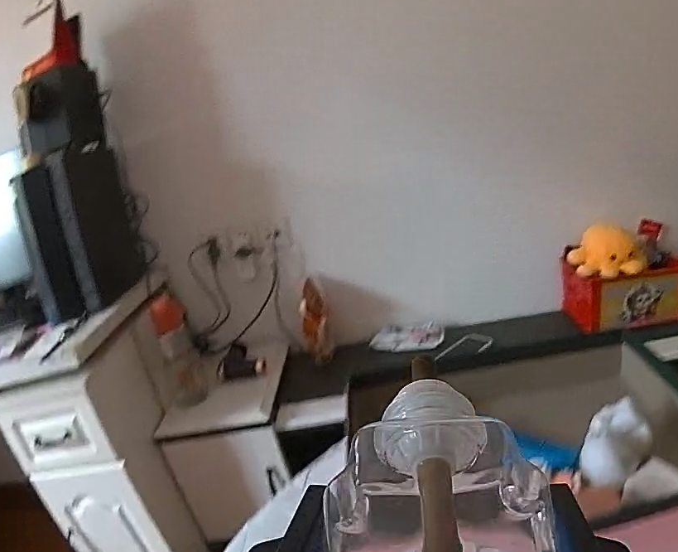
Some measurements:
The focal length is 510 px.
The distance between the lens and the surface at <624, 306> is 1142 mm.
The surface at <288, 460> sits 1108 mm from the camera.
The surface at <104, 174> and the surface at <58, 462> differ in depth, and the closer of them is the surface at <58, 462>.
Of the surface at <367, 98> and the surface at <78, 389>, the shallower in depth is the surface at <78, 389>.
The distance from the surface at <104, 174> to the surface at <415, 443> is 1236 mm.
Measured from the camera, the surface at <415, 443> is 99 mm away.
